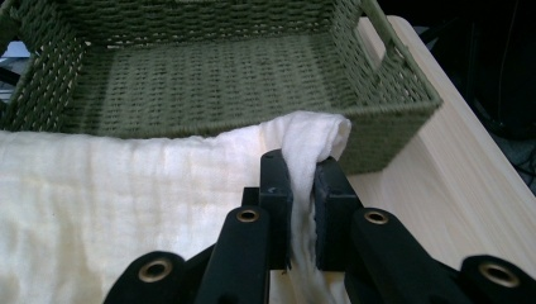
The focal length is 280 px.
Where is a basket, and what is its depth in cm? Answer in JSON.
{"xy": [393, 107], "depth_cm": 22.3}
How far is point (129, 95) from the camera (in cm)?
37.0
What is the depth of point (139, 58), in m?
0.41
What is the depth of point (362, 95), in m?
0.35
